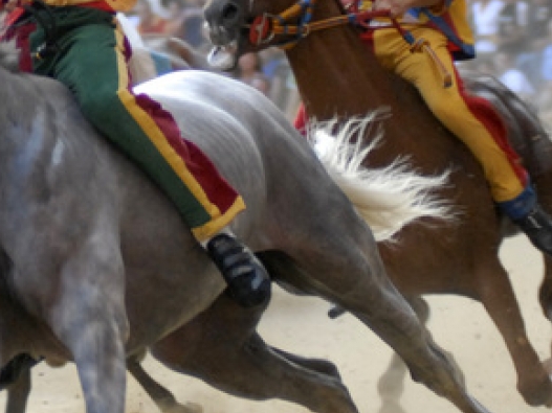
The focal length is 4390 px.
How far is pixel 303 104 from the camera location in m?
18.0

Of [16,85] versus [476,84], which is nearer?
[16,85]

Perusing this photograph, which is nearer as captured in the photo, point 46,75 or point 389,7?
point 46,75

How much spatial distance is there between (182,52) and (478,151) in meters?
7.49

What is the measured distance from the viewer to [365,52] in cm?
1779

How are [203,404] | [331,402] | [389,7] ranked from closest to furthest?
[331,402] → [389,7] → [203,404]

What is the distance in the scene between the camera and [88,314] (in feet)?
38.4

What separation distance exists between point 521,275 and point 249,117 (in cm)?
1671

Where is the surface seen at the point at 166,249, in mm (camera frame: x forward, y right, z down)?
(12621, -315, 123)

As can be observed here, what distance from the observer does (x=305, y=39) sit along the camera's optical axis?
57.7ft

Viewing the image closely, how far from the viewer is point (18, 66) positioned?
12592 mm

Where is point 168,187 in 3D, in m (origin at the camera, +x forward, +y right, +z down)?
(12.60, -0.31, -0.05)

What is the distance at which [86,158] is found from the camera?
12250mm

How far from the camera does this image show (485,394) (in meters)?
23.1

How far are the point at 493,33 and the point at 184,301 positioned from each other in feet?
84.2

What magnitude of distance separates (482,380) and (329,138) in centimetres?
854

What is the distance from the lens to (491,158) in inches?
715

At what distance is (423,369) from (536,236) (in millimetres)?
4206

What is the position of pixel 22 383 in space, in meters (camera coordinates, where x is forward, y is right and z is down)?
(17.14, -0.99, 0.69)

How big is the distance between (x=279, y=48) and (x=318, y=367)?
3594 mm

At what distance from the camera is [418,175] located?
17.7 metres

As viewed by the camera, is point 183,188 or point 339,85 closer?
point 183,188

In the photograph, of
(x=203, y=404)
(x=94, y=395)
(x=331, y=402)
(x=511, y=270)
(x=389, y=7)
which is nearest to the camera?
(x=94, y=395)
